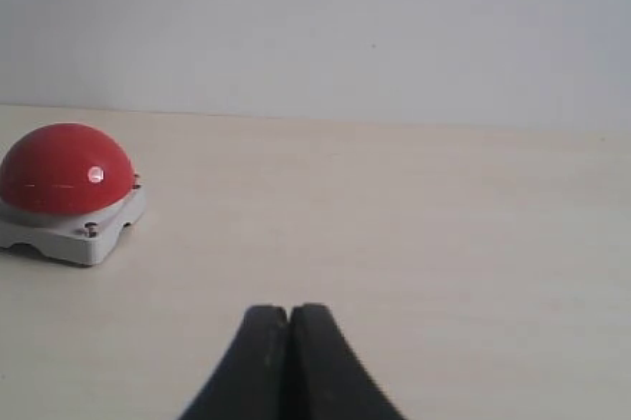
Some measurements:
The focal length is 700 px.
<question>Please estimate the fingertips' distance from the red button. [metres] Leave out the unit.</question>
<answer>0.367</answer>
